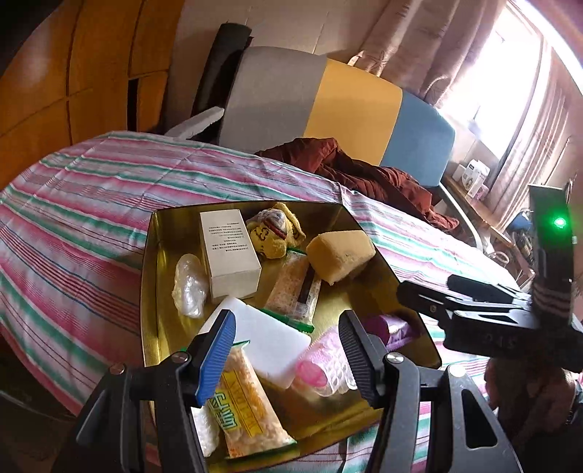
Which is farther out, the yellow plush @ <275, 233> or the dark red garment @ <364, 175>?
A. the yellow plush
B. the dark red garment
B
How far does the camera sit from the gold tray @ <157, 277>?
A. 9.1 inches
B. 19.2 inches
A
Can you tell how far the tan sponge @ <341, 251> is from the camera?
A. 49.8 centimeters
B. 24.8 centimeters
B
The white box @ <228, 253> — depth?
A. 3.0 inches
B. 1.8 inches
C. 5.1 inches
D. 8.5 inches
D
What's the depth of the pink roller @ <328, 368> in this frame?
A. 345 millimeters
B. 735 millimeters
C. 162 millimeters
C
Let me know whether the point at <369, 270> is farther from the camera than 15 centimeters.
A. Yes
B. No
A
